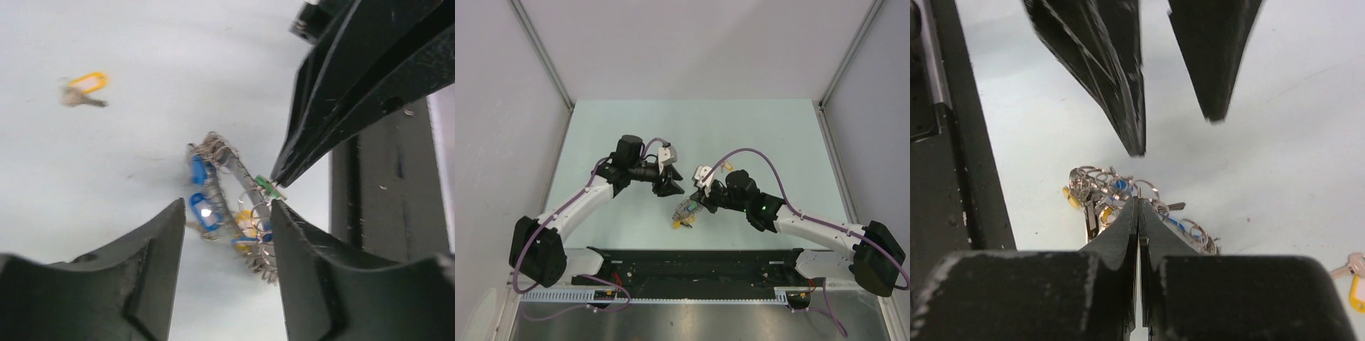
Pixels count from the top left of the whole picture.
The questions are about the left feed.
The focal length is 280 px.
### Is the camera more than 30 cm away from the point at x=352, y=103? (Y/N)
N.

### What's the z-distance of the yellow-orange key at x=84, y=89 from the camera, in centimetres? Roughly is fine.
36 cm.

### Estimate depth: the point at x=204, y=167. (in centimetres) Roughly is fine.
24 cm.

